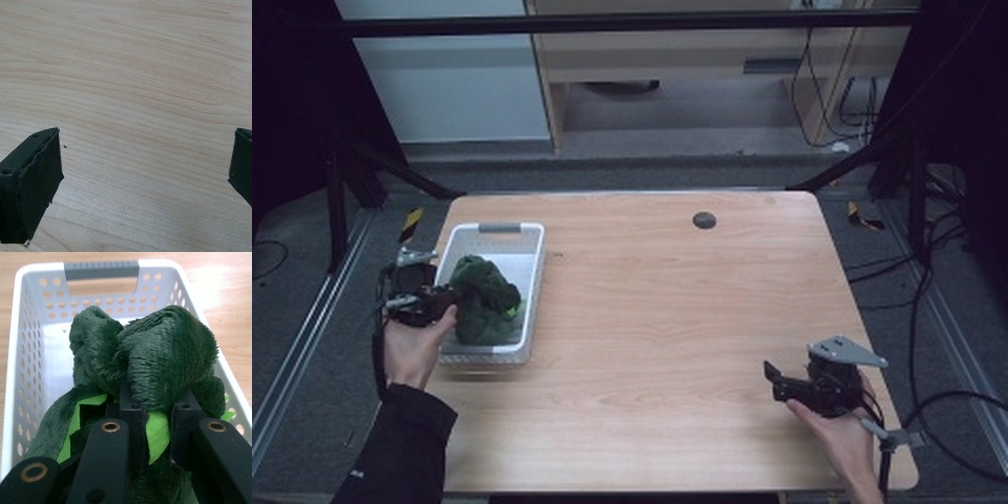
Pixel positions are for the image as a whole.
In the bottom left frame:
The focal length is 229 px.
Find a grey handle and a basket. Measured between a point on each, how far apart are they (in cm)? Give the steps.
Grey handle: pixel (101, 269), depth ≈ 24.0 cm
Basket: pixel (27, 346), depth ≈ 21.0 cm
Gap across the image ≈ 10.8 cm
Depth gap = 24.0 − 21.0 = 3.0 cm
Total distance = √(gap across the image² + depth gap²) = √(10.8² + 3.0²) = 11.2 cm
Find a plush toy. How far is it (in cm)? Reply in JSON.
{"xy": [157, 362], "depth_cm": 8.8}
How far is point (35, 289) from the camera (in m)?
0.241
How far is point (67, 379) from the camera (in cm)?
25.2
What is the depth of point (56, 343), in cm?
27.3
